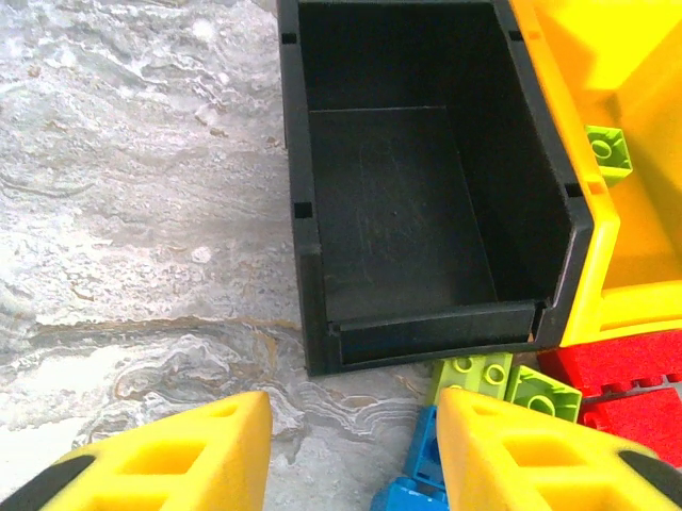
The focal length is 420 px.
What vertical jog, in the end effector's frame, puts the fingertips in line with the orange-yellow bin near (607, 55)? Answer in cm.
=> 7.3 up
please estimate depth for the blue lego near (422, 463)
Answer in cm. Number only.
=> 18.1
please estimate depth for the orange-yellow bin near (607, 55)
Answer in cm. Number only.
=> 25.8
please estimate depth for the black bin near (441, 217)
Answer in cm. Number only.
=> 24.9
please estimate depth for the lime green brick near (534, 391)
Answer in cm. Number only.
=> 20.2
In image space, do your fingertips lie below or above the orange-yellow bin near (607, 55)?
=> below
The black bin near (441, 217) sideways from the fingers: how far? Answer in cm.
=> 5.4 right
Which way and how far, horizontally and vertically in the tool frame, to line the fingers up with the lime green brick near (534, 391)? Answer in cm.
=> 8.9 right, then 7.5 down
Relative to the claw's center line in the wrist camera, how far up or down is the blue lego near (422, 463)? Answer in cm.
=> 8.8 down
